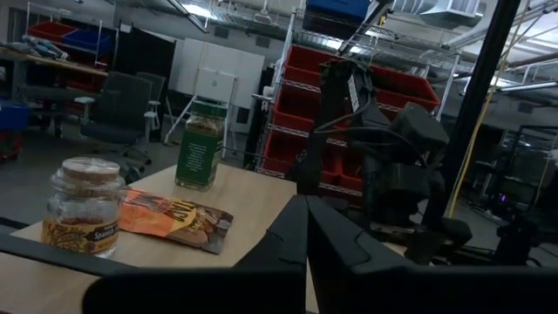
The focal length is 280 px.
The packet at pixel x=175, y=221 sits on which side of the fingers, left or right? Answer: left
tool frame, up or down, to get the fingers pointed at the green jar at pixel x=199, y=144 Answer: down
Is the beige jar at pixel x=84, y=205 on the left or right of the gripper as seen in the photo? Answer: left
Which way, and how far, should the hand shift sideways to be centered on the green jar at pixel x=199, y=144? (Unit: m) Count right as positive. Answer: -0.116
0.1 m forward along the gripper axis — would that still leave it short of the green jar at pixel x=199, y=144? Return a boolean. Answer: true
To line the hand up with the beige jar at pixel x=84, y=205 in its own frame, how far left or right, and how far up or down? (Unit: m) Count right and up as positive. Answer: -0.132, -0.030
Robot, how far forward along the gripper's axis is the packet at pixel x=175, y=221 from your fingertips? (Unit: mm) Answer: 120
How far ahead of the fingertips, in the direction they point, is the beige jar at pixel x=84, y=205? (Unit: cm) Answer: 5.6
